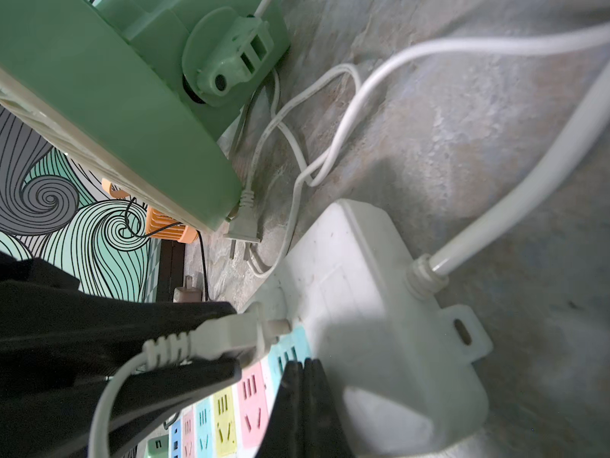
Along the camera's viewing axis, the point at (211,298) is 304 millimeters out.
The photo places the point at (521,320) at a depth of 80 millimeters.
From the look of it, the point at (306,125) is 186 millimeters from the camera.
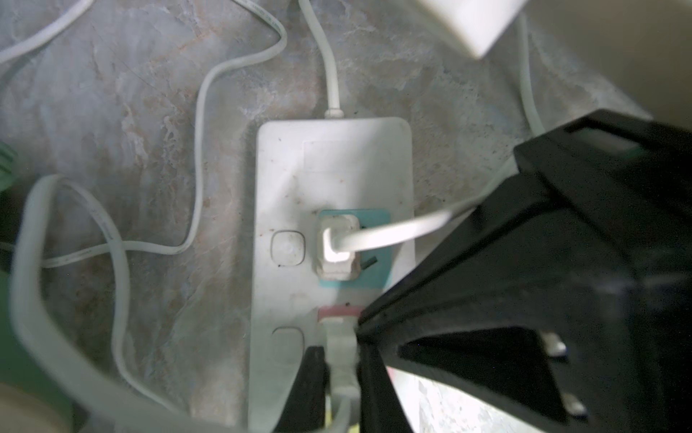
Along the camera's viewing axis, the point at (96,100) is 157 millimeters out.
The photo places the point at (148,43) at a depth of 158 millimeters.
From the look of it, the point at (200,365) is 140 millimeters from the camera.
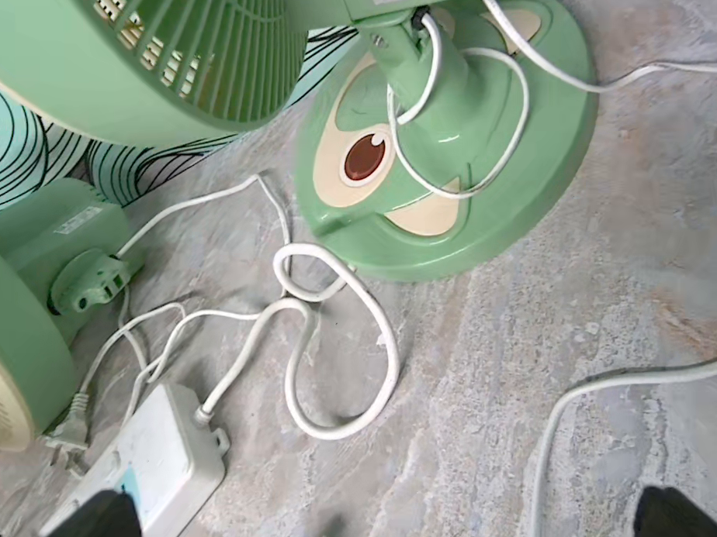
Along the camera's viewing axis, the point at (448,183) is 314 millimeters out.
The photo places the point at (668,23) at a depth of 301 millimeters.
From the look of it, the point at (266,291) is 416 millimeters from the camera.
